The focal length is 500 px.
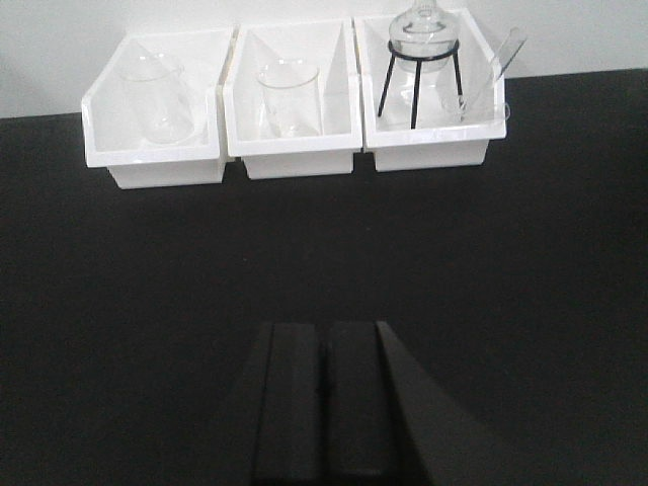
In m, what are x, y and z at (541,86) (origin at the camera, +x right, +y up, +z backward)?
(0.303, 0.201, -0.725)

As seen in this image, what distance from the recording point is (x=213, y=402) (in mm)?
409

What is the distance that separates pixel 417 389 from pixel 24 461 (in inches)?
16.35

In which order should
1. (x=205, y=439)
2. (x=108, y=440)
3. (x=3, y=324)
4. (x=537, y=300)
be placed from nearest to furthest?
(x=205, y=439)
(x=108, y=440)
(x=537, y=300)
(x=3, y=324)

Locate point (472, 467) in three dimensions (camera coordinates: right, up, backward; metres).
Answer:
(0.019, -0.032, -0.067)

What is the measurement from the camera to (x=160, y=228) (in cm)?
56.8

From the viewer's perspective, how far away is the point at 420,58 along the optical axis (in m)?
0.55

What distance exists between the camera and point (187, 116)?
2.298 ft

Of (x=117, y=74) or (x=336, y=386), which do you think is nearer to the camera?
(x=336, y=386)

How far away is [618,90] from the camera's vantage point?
702 mm

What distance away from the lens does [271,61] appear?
69.5cm

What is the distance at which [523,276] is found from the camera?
0.48m

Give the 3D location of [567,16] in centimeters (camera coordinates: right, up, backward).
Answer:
(32.5, 28.7, -69.5)

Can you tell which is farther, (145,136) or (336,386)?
(145,136)

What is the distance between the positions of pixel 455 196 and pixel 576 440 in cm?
27.7

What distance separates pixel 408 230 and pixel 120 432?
32.3cm

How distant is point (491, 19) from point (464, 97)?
15.5 centimetres

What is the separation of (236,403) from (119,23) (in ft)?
2.40

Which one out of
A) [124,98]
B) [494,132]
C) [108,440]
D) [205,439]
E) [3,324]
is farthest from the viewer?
[124,98]

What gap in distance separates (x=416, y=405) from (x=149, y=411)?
1.248 feet

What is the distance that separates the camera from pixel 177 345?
1.482 ft

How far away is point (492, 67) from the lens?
0.55 metres

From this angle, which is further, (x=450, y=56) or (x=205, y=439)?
(x=450, y=56)
